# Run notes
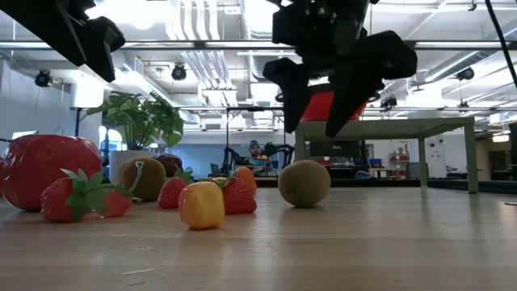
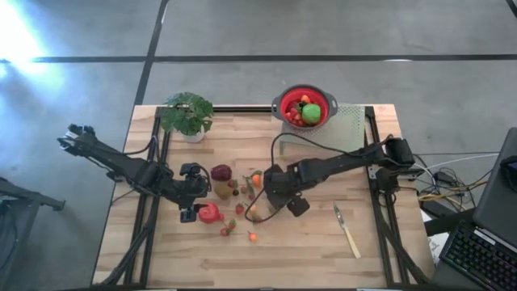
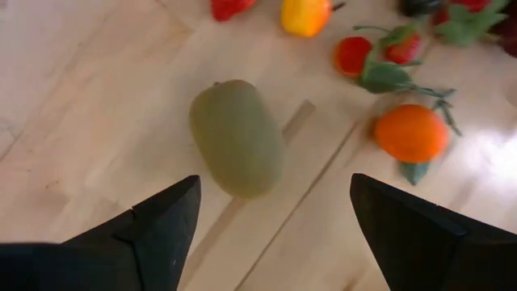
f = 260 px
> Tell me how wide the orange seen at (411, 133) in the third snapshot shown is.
4.4 centimetres
